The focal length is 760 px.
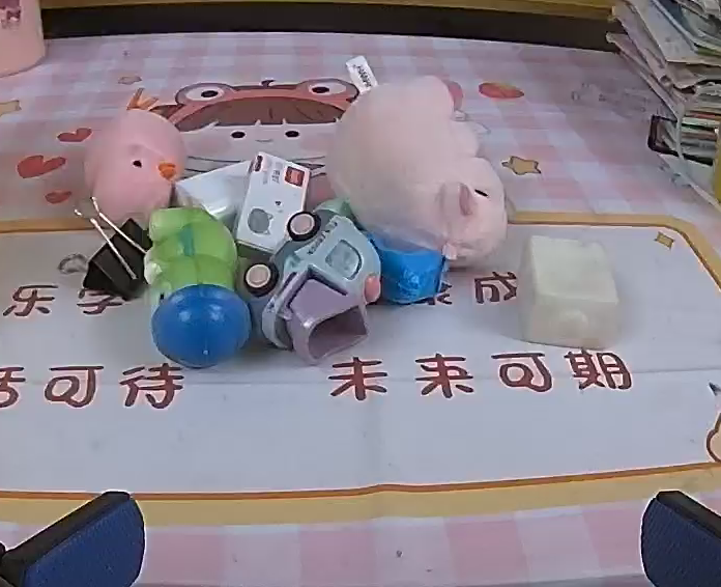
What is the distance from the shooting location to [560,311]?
0.341 meters

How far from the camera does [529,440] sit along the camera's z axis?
0.302 metres

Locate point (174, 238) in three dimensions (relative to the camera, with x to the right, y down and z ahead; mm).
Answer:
(-82, -25, 337)

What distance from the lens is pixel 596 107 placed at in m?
0.602

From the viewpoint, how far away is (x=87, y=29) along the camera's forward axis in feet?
2.390

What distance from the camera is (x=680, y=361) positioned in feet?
1.133

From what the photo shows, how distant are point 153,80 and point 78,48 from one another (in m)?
0.135

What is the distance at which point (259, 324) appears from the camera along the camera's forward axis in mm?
323

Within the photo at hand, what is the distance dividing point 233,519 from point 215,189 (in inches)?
7.59

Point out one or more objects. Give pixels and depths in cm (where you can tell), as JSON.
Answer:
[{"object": "larger pink pig plush", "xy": [416, 165], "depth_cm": 37.1}, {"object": "worktop", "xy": [312, 454], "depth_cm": 29.3}, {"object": "small pink chick plush", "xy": [133, 165], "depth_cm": 39.4}, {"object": "white carton", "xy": [270, 201]}, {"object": "pale toy car", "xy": [312, 272], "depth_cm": 31.9}]

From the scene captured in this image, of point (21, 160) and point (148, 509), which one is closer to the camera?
point (148, 509)

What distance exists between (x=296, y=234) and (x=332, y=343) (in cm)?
5.3

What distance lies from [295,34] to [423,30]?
0.442 ft

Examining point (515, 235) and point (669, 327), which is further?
point (515, 235)

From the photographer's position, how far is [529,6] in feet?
2.403

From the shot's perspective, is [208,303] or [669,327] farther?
[669,327]

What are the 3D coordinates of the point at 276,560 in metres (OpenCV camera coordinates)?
(-0.029, 0.090, 0.252)

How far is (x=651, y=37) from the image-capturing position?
1.966ft
